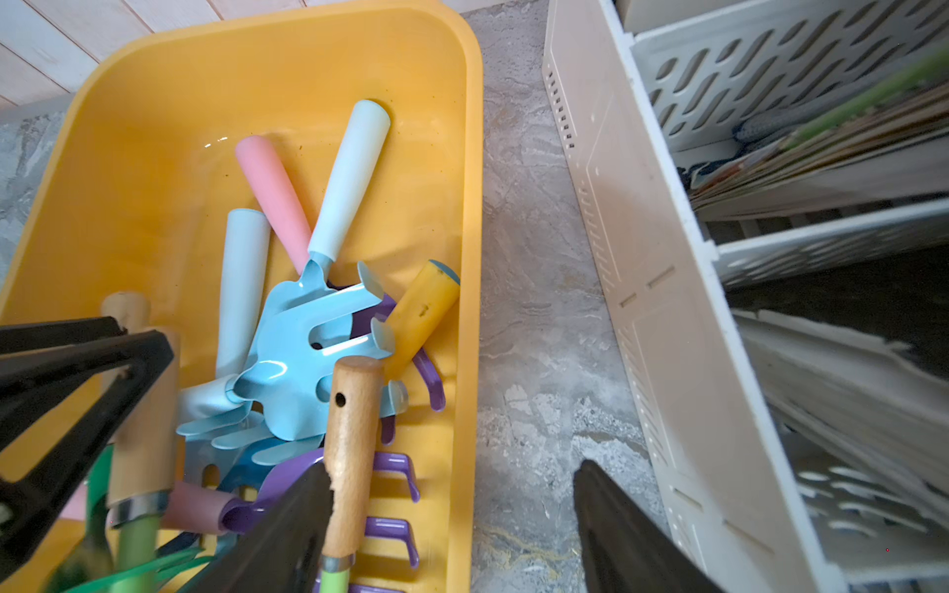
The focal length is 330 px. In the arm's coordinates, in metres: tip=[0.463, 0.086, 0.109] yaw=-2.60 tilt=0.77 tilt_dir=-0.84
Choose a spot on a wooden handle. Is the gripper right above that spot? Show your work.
Wooden handle: pixel (357, 371)
Spot straight below the gripper: (468, 467)
Error right in the picture ≈ -0.051 m
Error up in the picture ≈ 0.031 m
Picture right, in the arm's axes = (cos(yaw), sin(yaw)) = (cos(-2.60), sin(-2.60)) = (-0.857, -0.516)
Picture up, in the arm's axes = (-sin(yaw), cos(yaw)) = (0.516, -0.857)
Move = error right × picture right + error up × picture up = -0.051 × (-0.857, -0.516) + 0.031 × (0.516, -0.857) = (0.060, 0.000) m
Goal = tip + move = (0.463, 0.086) + (0.060, 0.000) = (0.523, 0.086) m
Length of the move = √(0.060² + 0.000²) = 0.060 m
Lined up (within 0.02 m)? 0.060 ≥ 0.02, so no
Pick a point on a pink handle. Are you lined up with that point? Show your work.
Pink handle: pixel (258, 159)
Spot straight below the gripper: (468, 467)
Error right in the picture ≈ -0.142 m
Error up in the picture ≈ 0.160 m
Picture right, in the arm's axes = (cos(yaw), sin(yaw)) = (cos(-2.60), sin(-2.60)) = (-0.857, -0.516)
Picture up, in the arm's axes = (-sin(yaw), cos(yaw)) = (0.516, -0.857)
Move = error right × picture right + error up × picture up = -0.142 × (-0.857, -0.516) + 0.160 × (0.516, -0.857) = (0.204, -0.064) m
Goal = tip + move = (0.463, 0.086) + (0.204, -0.064) = (0.667, 0.022) m
Length of the move = √(0.204² + (-0.064)²) = 0.214 m
Lined up (within 0.02 m)? 0.214 ≥ 0.02, so no
